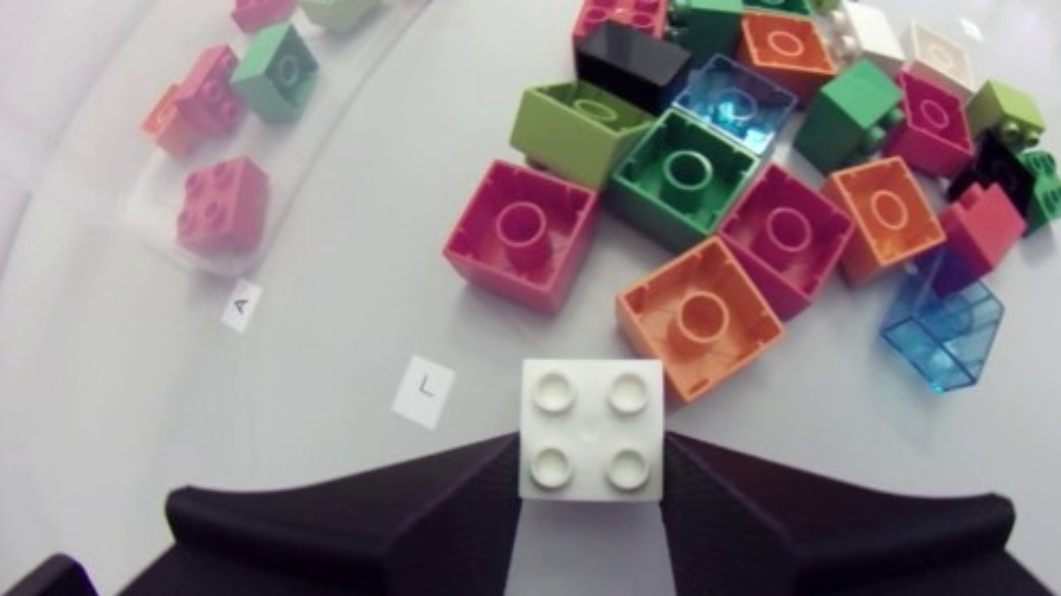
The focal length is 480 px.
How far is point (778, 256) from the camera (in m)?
0.12
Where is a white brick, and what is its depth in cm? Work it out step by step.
Position in the image: (593, 428)
Edges: (520, 431), (663, 431)
Apparent span = 663 - 520 = 143 px
Physical span ≈ 3.1 cm
Distance = focal length × physical span / apparent span = 480 × 3.1 / 143 = 10.4 cm
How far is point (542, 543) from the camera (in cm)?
12.1
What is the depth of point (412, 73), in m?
0.17
